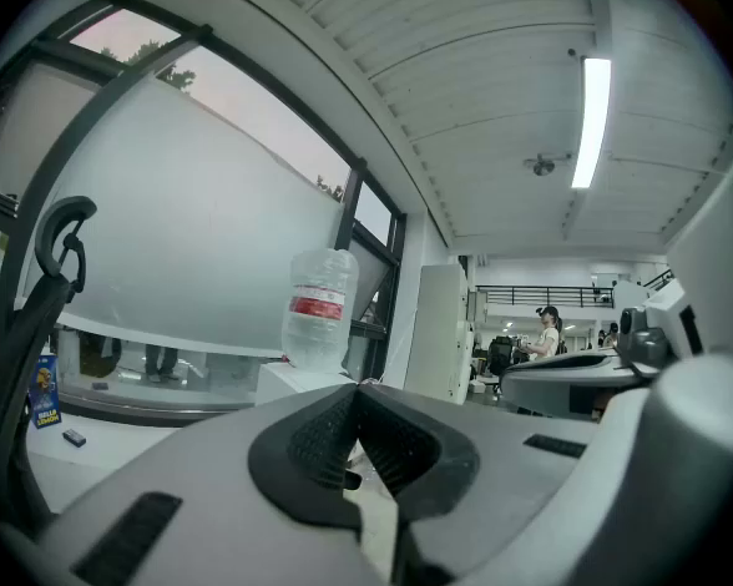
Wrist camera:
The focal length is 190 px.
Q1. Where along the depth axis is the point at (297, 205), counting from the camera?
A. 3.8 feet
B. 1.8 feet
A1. A. 3.8 feet

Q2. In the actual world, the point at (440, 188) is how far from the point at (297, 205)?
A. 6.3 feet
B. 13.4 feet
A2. A. 6.3 feet

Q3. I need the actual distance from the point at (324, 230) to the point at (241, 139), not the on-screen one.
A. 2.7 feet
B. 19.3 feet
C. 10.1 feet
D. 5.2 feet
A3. A. 2.7 feet

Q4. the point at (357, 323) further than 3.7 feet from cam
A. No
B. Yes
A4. B. Yes

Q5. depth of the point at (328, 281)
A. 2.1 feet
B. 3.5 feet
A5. A. 2.1 feet

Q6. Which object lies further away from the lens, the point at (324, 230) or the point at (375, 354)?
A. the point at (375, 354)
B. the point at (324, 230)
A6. A. the point at (375, 354)

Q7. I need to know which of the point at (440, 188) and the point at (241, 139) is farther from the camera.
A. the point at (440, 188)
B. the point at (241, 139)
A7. A. the point at (440, 188)

